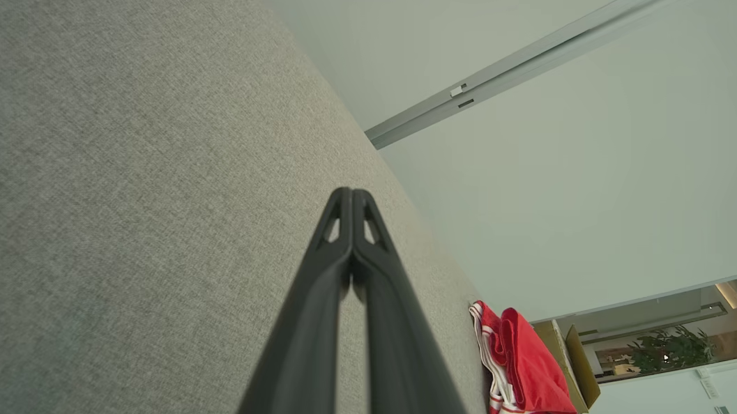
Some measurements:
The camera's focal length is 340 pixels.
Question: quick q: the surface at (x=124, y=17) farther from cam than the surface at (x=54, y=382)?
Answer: yes

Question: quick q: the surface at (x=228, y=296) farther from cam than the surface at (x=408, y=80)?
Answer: no

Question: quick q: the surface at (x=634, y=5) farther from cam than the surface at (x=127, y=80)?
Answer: yes

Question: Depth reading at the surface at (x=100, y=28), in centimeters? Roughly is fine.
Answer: 16 cm

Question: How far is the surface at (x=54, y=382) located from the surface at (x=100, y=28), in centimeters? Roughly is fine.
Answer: 16 cm

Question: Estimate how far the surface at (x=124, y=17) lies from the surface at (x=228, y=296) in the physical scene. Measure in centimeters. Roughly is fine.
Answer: 17 cm

